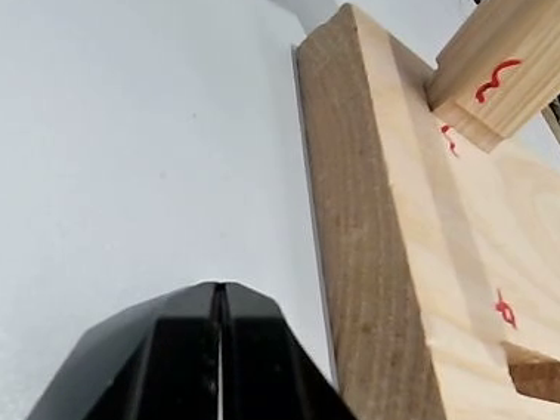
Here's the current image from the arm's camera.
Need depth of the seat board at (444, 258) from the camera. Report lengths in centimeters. 13.3 cm
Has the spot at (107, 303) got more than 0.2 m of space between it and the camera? no
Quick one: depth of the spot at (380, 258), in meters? 0.126 m
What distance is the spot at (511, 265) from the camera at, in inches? 6.4 in
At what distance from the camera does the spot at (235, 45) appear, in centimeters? 16.7 cm
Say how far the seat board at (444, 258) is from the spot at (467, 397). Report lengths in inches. 1.6 in
